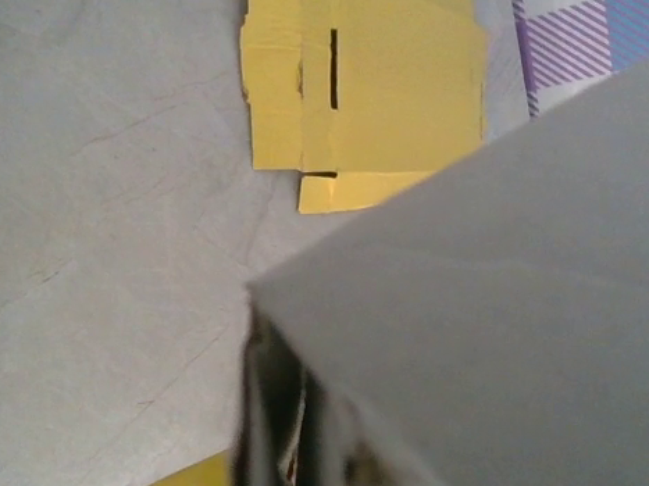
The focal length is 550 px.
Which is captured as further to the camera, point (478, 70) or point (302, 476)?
point (478, 70)

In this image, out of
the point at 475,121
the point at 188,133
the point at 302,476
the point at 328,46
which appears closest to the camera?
the point at 302,476

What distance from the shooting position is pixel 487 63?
58.2cm

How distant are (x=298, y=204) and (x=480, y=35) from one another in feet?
0.920

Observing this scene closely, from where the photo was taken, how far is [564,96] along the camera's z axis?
2.347 ft

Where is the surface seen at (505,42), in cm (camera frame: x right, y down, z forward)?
(20.0, -22.3, 62.3)

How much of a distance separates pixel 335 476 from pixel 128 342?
0.675 ft

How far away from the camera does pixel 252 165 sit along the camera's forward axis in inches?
12.64

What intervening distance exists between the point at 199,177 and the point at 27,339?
11.9 cm

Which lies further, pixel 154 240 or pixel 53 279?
pixel 154 240

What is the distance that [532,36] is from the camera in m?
0.714

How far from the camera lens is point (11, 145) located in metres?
0.218

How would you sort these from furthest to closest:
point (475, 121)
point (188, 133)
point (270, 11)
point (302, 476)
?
point (475, 121), point (270, 11), point (188, 133), point (302, 476)

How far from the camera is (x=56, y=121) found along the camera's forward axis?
0.763ft

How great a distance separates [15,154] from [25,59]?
4.1 centimetres

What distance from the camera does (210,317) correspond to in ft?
0.962

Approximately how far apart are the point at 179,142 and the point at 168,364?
0.115 m

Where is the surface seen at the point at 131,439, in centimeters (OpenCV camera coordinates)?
(-9.3, 9.5, 25.4)

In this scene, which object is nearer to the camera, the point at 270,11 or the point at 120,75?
the point at 120,75

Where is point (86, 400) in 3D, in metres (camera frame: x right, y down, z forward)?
(-0.107, 0.071, 0.238)

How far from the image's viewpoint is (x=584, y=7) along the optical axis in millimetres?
671

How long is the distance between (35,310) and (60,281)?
0.053ft

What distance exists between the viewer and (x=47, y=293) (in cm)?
22.7
